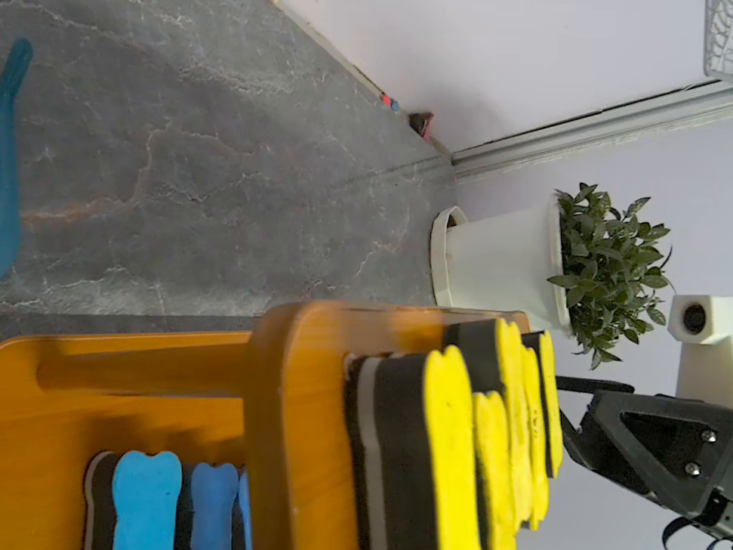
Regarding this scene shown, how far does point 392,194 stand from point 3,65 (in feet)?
1.375

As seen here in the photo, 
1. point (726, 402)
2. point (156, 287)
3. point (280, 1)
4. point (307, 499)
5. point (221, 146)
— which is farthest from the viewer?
point (280, 1)

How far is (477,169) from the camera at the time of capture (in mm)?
877

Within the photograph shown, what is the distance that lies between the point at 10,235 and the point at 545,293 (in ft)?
1.786

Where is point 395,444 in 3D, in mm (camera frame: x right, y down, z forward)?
(5, 33, 107)

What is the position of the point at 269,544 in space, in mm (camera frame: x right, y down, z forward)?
(-18, 47, 89)

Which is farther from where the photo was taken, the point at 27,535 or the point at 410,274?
the point at 410,274

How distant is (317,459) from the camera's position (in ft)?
0.324

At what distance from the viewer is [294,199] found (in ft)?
1.273

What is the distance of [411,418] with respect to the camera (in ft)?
0.351

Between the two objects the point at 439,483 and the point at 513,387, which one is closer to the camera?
the point at 439,483

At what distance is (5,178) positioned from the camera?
0.175 m

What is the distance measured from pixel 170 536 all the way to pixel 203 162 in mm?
195

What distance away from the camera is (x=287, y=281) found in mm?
364

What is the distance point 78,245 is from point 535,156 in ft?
2.466

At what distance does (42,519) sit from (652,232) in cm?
61.3

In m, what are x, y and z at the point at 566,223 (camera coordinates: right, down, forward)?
(0.211, -0.050, 0.627)

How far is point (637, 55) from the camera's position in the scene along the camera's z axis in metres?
0.674

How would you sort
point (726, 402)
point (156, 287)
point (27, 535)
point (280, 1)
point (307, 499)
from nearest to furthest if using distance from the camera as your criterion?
point (307, 499)
point (27, 535)
point (156, 287)
point (726, 402)
point (280, 1)

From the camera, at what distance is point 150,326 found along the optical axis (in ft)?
0.794

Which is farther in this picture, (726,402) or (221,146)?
(726,402)

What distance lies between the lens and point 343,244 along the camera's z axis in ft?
1.486

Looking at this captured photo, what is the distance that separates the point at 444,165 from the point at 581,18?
23.4 cm
